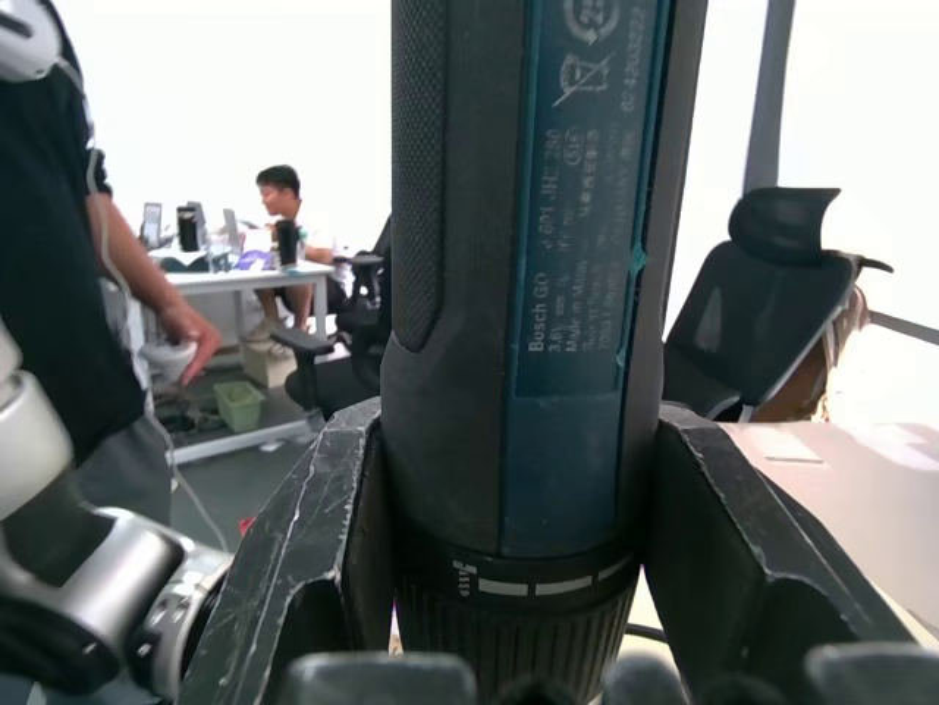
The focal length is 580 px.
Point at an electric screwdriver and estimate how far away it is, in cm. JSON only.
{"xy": [533, 246], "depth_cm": 6.0}
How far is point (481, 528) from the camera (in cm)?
7.0
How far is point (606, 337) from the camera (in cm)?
6.4
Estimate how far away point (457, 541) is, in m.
0.072
